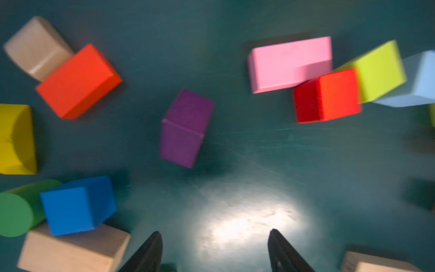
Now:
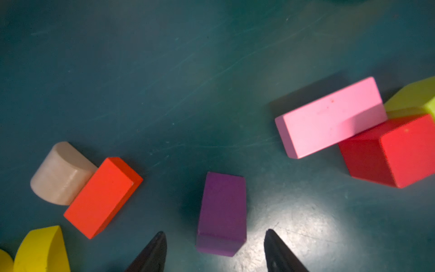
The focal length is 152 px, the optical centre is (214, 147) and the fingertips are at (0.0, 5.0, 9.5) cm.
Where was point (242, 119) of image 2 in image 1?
[221, 49]
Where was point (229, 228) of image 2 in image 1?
[193, 124]
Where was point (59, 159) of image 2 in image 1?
[40, 29]
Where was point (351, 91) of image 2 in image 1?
[310, 43]
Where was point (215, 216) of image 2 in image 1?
[182, 114]
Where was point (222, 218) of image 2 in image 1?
[187, 117]
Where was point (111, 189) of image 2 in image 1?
[88, 74]
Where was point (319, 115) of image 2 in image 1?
[282, 56]
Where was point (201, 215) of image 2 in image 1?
[170, 110]
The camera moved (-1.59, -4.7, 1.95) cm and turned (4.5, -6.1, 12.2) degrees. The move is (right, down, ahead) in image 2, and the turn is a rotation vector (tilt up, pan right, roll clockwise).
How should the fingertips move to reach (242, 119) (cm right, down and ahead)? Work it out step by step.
In image 1: (221, 49)
Lens distortion: small, but non-square pixels can throw off triangulation
Depth ≈ 11.1 cm
Right of the camera ≈ 2.1 cm
Down from the camera ≈ -1.9 cm
Offset = (right, down, depth) - fingertips = (2.1, -1.9, 11.1) - (0.0, 5.0, 9.5) = (2.1, -6.9, 1.6) cm
Would closing now pinch that exact spot? no
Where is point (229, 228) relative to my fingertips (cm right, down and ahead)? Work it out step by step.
In image 1: (193, 124)
Lens distortion: small, but non-square pixels can throw off triangulation
Depth ≈ 9.0 cm
Right of the camera ≈ 0.9 cm
Down from the camera ≈ 4.4 cm
Offset = (right, down, depth) - fingertips = (0.9, 4.4, 9.0) - (0.0, 5.0, 9.5) = (0.9, -0.6, -0.5) cm
Would closing now pinch that exact spot? yes
